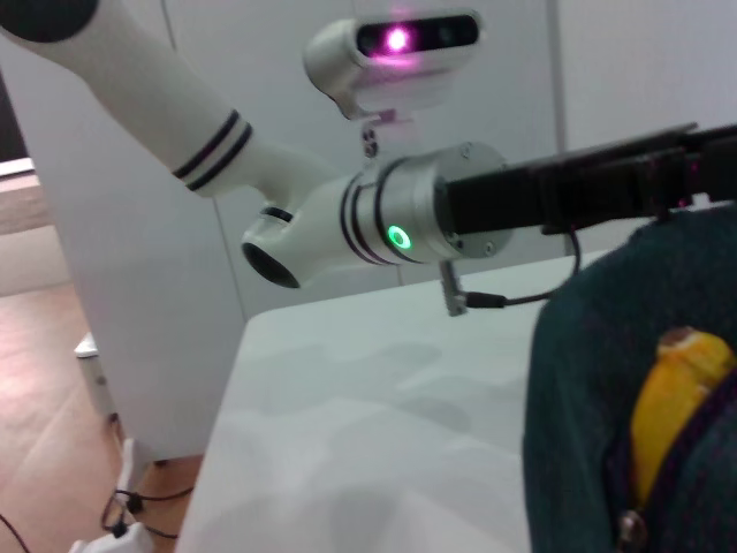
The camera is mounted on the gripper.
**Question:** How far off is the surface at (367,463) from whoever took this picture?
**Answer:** The distance between the lens and the surface at (367,463) is 18.3 in.

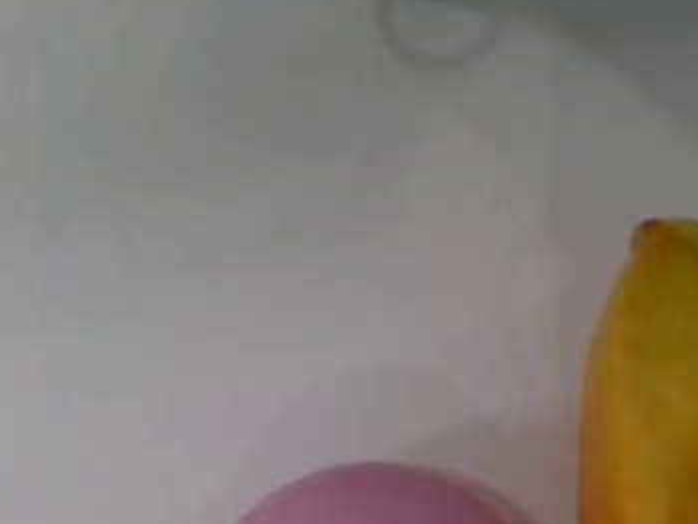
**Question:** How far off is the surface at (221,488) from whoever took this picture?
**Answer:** The distance between the lens and the surface at (221,488) is 8.9 in.

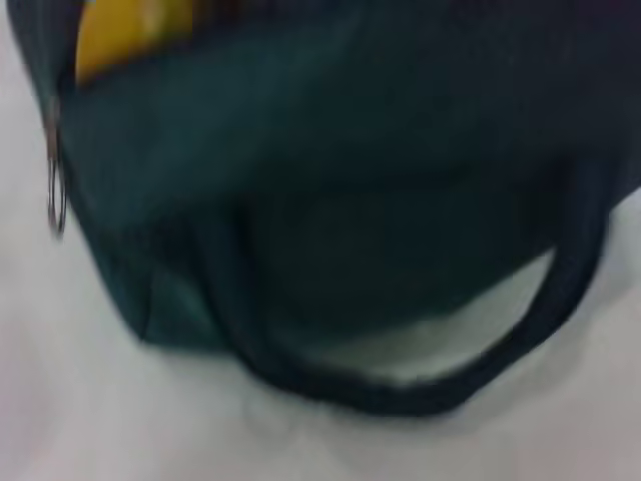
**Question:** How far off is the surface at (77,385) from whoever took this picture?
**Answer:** The distance between the lens and the surface at (77,385) is 12.1 in.

